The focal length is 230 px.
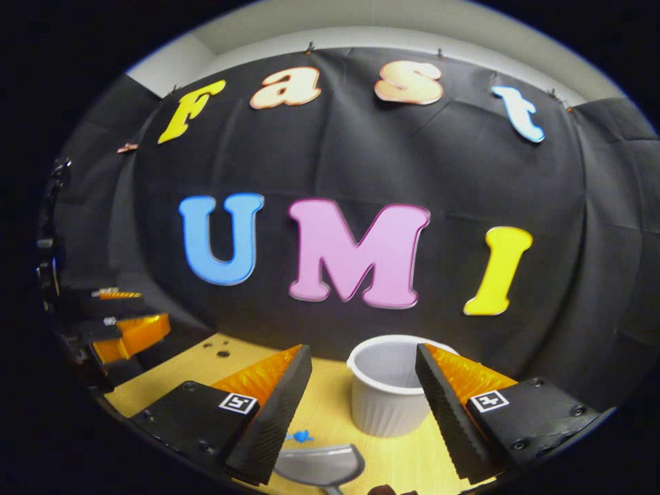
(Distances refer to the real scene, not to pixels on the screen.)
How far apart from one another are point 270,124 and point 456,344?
3.155 ft

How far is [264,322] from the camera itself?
26.94 inches

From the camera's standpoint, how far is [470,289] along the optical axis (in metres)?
0.506

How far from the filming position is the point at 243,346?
29.18 inches

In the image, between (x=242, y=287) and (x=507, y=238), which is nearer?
(x=507, y=238)

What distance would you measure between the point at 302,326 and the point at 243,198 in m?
0.473

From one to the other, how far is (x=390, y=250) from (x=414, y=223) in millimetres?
98

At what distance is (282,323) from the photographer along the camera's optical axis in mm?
667

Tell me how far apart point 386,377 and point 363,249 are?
381 mm

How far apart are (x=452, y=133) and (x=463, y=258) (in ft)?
1.271

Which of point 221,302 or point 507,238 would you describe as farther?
point 221,302

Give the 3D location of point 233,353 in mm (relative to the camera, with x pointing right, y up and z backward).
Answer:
(-380, -443, -684)

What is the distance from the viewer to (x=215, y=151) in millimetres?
562

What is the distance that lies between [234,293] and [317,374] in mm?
410

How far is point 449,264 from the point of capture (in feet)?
1.675

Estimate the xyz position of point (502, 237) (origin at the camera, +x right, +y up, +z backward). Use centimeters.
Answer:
(45.8, 3.4, -45.8)

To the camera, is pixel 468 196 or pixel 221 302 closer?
pixel 468 196

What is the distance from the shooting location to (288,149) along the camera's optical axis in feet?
1.820

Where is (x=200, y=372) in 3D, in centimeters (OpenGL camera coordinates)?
(-46.2, -46.8, -53.4)

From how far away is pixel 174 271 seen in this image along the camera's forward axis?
0.715 metres

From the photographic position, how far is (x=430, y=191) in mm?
491
